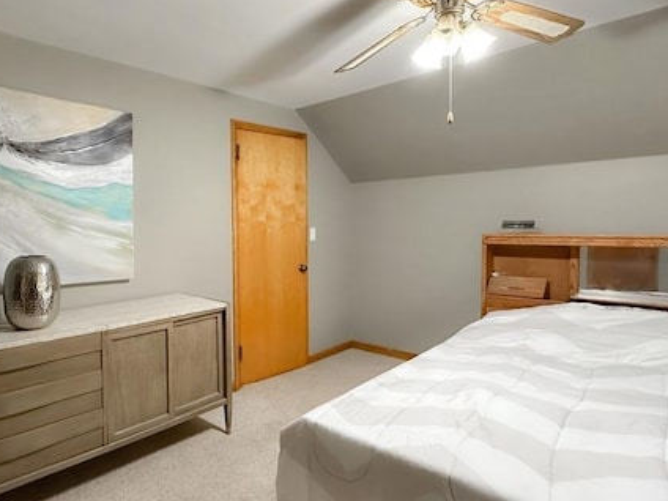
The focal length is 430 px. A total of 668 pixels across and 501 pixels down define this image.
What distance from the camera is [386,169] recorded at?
4020 millimetres

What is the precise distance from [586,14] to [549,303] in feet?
5.82

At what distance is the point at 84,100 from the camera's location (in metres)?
2.27

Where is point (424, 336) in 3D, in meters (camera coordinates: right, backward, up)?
(0.77, -3.99, -0.77)

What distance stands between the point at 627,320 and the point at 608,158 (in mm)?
1195

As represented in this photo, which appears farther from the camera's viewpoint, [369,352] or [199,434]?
[369,352]

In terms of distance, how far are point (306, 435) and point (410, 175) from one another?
114 inches

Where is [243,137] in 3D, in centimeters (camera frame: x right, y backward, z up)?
(-71, -323, 86)

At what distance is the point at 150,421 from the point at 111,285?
0.84 m

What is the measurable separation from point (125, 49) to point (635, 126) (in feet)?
10.0

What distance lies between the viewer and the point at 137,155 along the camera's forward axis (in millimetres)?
2535

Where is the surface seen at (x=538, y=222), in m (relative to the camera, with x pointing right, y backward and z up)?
(1.47, -3.47, 0.20)

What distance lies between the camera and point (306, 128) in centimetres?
381

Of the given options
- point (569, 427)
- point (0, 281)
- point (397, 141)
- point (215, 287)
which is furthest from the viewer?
point (397, 141)

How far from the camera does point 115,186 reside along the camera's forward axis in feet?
7.82

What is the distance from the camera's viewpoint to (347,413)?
1.58 m

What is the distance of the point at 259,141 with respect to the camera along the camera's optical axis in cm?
336

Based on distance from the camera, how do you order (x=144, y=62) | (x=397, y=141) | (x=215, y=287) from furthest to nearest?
(x=397, y=141), (x=215, y=287), (x=144, y=62)

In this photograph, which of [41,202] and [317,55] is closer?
[41,202]

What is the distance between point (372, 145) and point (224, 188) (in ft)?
4.63

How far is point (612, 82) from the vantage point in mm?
2761

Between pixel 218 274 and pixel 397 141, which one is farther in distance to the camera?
pixel 397 141

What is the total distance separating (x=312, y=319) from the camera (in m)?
3.94
